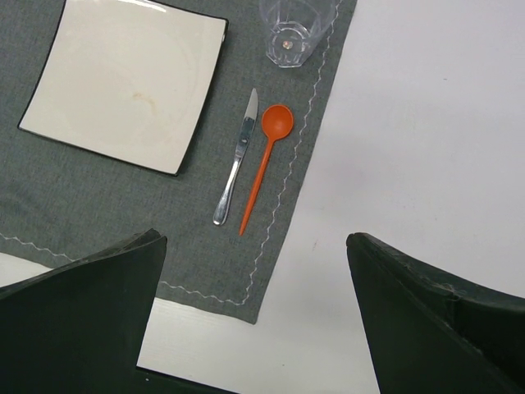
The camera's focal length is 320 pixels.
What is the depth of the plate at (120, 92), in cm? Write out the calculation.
Physical size: about 20.9 cm
Opposite edges: (50, 52), (204, 99)
Apparent size = sqrt((204 - 50)^2 + (99 - 52)^2) = 161 px
Depth = focal length * physical size / apparent size = 320 * 20.9 / 161 = 41.5 cm
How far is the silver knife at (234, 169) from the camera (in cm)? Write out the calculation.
Physical size: about 18.0 cm
Opposite edges: (217, 225), (257, 95)
Apparent size = sqrt((257 - 217)^2 + (225 - 95)^2) = 136 px
Depth = focal length * physical size / apparent size = 320 * 18.0 / 136 = 42.4 cm
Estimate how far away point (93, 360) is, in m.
0.09
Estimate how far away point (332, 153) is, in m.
0.43
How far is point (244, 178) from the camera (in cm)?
42.3
